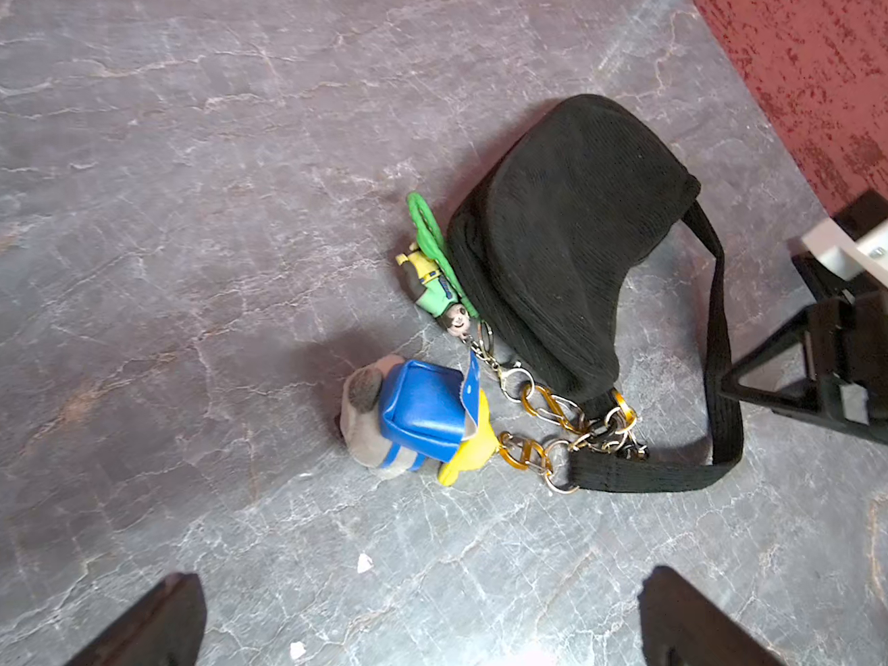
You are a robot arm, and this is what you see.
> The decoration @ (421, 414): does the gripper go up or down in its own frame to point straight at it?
Move down.
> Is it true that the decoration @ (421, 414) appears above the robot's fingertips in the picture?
Yes.
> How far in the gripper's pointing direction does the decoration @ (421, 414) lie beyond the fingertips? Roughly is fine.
It's 12 cm.
